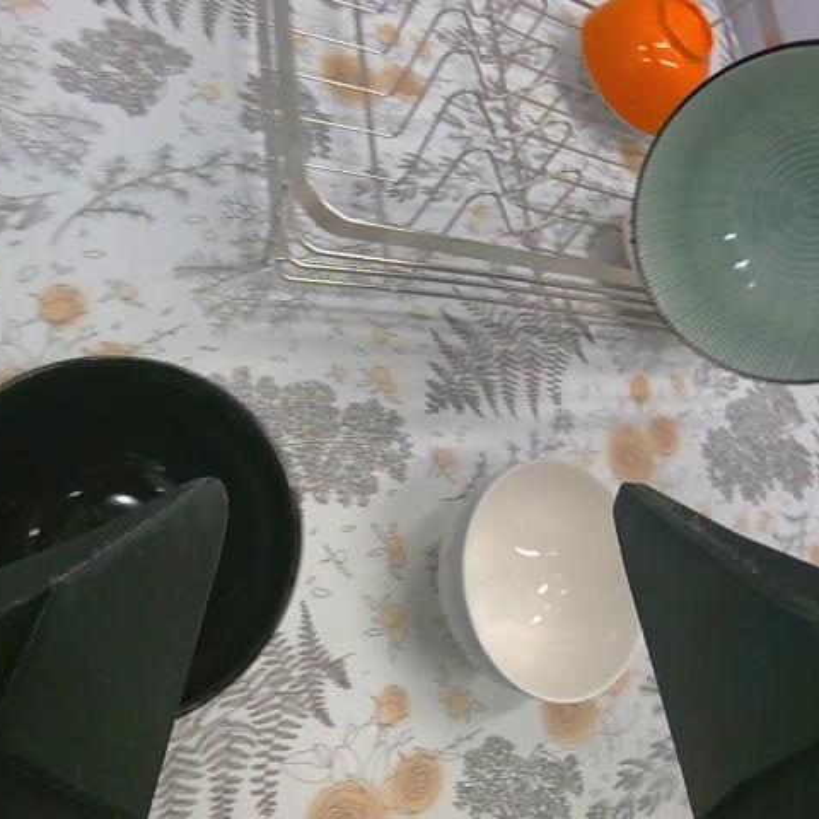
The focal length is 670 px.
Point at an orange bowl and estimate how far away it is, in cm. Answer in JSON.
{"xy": [645, 46], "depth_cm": 48.6}
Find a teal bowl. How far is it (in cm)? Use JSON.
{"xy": [807, 212], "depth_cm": 25.4}
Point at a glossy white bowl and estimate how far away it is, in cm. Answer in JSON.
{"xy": [534, 592], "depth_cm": 37.7}
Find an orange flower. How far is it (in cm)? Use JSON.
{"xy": [569, 724], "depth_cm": 38.7}
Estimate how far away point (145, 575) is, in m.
0.109
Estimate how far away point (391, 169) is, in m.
0.427
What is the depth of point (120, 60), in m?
0.354
